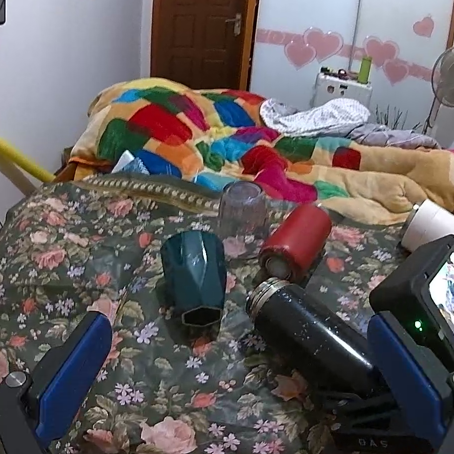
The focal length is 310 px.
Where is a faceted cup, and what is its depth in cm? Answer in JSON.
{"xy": [194, 288], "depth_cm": 29.3}
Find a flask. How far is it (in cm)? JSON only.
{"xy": [312, 335], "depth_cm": 23.3}
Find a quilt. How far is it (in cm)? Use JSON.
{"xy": [289, 150], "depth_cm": 87.3}
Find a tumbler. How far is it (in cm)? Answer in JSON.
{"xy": [294, 243], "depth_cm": 34.5}
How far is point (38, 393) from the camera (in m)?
0.062
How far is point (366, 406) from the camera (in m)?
0.165
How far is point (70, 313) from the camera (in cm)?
35.2
